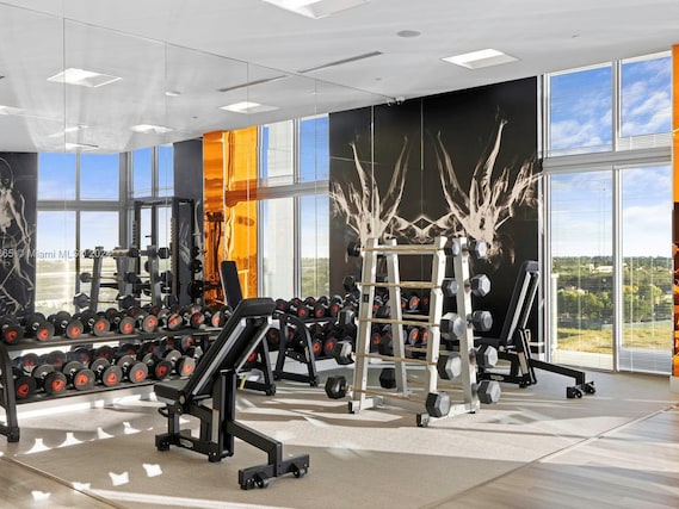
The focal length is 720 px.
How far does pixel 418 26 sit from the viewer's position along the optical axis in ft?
16.6

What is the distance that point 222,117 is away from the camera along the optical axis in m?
6.05

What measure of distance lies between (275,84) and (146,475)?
3.85m

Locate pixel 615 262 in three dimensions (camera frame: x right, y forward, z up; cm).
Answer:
(246, 640, -7)

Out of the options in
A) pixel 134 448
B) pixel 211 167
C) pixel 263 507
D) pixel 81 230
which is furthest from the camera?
pixel 211 167

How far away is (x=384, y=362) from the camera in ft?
22.2

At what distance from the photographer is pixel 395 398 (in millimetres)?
4745

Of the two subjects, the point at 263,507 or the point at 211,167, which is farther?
the point at 211,167

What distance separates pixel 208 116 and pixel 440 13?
2.19 m

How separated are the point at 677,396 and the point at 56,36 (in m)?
5.08

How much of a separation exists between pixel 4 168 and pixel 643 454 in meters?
4.19

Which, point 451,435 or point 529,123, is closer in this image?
point 451,435

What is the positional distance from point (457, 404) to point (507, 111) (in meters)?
3.49

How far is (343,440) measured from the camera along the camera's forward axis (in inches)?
160

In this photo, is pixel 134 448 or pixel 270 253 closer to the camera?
pixel 134 448

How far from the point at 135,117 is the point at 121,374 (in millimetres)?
1955

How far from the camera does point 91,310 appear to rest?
16.8ft

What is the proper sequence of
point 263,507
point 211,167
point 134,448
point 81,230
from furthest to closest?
point 211,167, point 81,230, point 134,448, point 263,507

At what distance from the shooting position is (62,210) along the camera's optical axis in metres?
4.90

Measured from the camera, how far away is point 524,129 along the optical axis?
22.7 feet

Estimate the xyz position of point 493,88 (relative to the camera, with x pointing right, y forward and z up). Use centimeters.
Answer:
(154, 717, 166)

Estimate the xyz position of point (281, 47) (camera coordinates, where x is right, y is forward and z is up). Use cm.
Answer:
(-45, 548, 158)

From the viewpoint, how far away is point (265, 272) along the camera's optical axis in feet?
20.8
